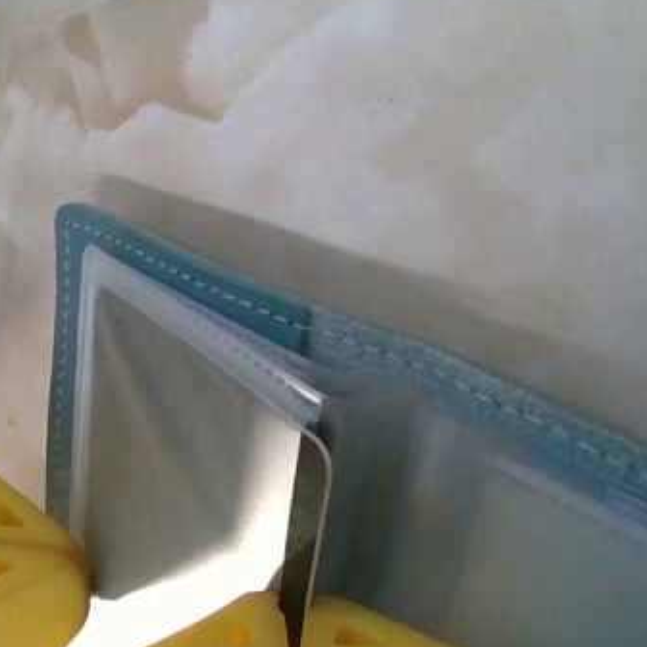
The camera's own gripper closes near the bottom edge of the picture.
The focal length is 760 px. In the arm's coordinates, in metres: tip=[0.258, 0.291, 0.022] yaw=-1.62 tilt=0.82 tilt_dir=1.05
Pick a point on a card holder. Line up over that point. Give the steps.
Card holder: pixel (594, 463)
Where the gripper would land: (345, 610)
Gap right in the image ≈ 0.032 m
Gap up in the image ≈ 0.027 m
Image right, in the arm's axes = (cos(yaw), sin(yaw)) = (cos(-1.62), sin(-1.62)) = (-0.049, -0.999)
Image up, in the arm's axes = (-sin(yaw), cos(yaw)) = (0.999, -0.049)
Move = gap right · image right + gap up · image up = 0.032 · (-0.049, -0.999) + 0.027 · (0.999, -0.049) = (0.025, -0.033) m
Goal = tip + move = (0.258, 0.291) + (0.025, -0.033) = (0.283, 0.258) m
Distance to move = √(0.025² + (-0.033)²) = 0.041 m
Lined up before the move (within 0.02 m)? 0.041 ≥ 0.02, so no
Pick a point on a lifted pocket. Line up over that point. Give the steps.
Lifted pocket: pixel (180, 463)
Where the gripper would land: (345, 610)
Gap right in the image ≈ -0.032 m
Gap up in the image ≈ 0.015 m
Image right, in the arm's axes = (cos(yaw), sin(yaw)) = (cos(-1.62), sin(-1.62)) = (-0.049, -0.999)
Image up, in the arm's axes = (-sin(yaw), cos(yaw)) = (0.999, -0.049)
Move = gap right · image right + gap up · image up = -0.032 · (-0.049, -0.999) + 0.015 · (0.999, -0.049) = (0.017, 0.031) m
Goal = tip + move = (0.258, 0.291) + (0.017, 0.031) = (0.275, 0.322) m
Distance to move = √(0.017² + 0.031²) = 0.035 m
Lined up before the move (within 0.02 m)? 0.035 ≥ 0.02, so no
